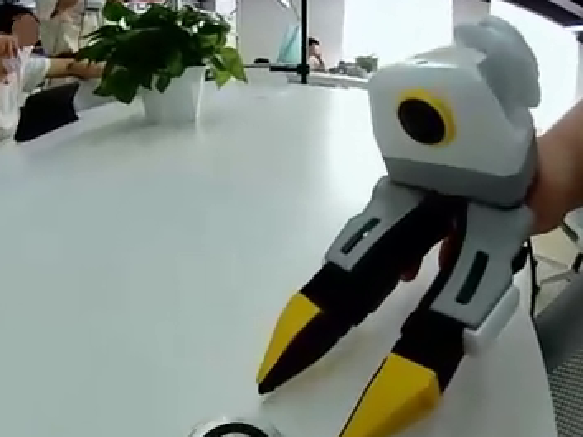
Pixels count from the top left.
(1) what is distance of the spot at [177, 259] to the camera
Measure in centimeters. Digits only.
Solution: 25.1
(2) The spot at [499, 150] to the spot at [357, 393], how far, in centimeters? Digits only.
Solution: 13.1
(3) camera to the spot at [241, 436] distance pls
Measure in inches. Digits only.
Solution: 4.3
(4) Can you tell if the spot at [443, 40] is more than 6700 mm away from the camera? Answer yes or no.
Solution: No.
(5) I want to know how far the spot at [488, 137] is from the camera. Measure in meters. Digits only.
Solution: 0.122
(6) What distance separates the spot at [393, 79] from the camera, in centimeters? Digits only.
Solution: 13.6
